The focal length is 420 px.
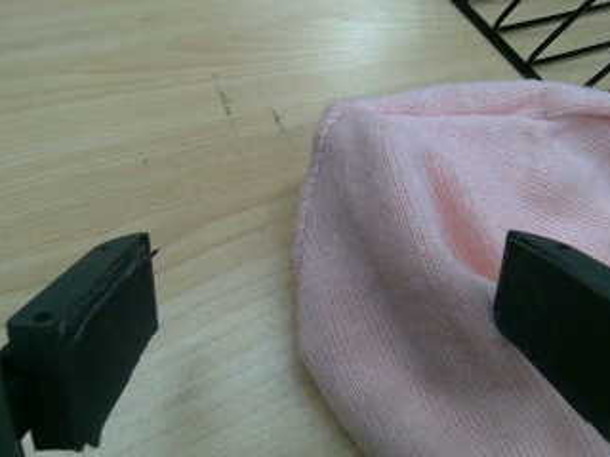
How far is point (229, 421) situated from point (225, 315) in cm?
3.6

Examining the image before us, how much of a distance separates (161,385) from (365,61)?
0.186 m

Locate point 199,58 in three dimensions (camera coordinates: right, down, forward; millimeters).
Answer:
(-55, -89, 212)

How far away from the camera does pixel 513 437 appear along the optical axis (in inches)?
3.82

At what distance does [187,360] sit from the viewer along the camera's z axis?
0.140m

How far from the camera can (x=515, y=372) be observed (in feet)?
0.315

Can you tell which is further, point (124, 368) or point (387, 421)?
point (387, 421)

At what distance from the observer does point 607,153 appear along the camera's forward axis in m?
0.167

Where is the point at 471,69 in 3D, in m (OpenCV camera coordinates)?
(0.090, -0.087, 0.230)

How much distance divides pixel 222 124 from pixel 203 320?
0.093 metres

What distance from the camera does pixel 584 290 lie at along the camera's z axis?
2.91 inches

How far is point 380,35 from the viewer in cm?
23.6

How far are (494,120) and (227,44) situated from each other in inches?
5.50

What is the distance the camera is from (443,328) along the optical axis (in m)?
0.101

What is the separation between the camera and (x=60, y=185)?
0.547 feet

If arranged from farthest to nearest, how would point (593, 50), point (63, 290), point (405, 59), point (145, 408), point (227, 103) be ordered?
1. point (593, 50)
2. point (405, 59)
3. point (227, 103)
4. point (145, 408)
5. point (63, 290)

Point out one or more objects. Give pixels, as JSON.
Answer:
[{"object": "pink beanie", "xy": [488, 218]}]
